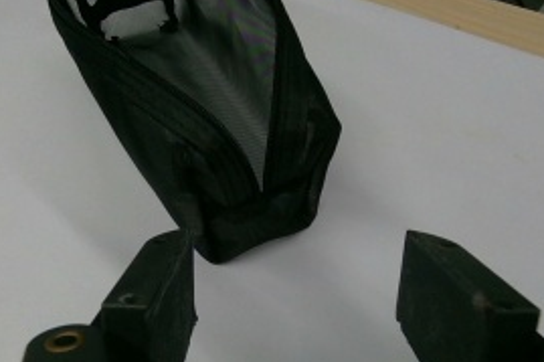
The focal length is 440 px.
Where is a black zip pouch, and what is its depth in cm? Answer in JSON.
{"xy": [187, 53], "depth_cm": 28.8}
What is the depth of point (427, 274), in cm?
8.6
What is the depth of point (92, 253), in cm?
20.2
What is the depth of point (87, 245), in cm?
20.4
